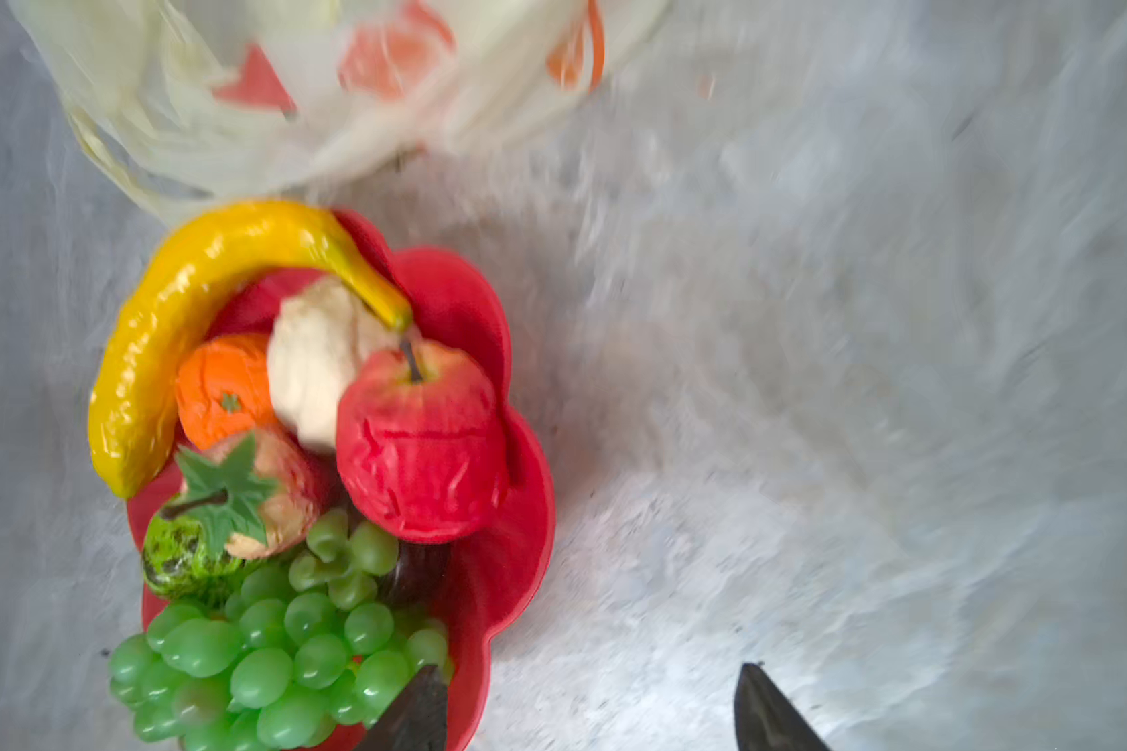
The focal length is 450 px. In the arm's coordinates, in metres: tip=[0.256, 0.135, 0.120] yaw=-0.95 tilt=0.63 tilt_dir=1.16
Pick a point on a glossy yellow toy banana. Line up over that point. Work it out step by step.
Glossy yellow toy banana: at (174, 292)
Going straight down, the gripper lands at: (681, 562)
Error right in the picture ≈ -0.217 m
Error up in the picture ≈ 0.112 m
Picture right, in the arm's axes = (cos(yaw), sin(yaw)) = (cos(-0.95), sin(-0.95)) = (0.582, -0.813)
Picture up, in the arm's axes = (-sin(yaw), cos(yaw)) = (0.813, 0.582)
Move = error right × picture right + error up × picture up = -0.217 × (0.582, -0.813) + 0.112 × (0.813, 0.582) = (-0.035, 0.242) m
Goal = tip + move = (0.256, 0.135) + (-0.035, 0.242) = (0.221, 0.377) m
Length of the move = √((-0.035)² + 0.242²) = 0.245 m
Already lined up (within 0.02 m)? 0.245 ≥ 0.02, so no
